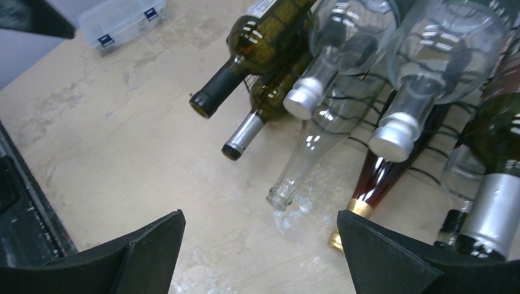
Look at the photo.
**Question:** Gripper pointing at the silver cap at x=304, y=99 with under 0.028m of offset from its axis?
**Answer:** No

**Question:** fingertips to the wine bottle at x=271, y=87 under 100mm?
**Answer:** No

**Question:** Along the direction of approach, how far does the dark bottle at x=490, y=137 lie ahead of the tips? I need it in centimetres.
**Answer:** Around 7.9cm

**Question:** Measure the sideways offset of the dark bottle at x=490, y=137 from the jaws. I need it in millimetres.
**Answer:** 187mm to the right

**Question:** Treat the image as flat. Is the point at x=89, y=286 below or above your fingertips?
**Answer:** Below

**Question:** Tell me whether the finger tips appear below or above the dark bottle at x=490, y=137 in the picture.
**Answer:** Below

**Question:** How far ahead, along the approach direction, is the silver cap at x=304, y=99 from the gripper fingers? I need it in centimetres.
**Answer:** Around 13.6cm

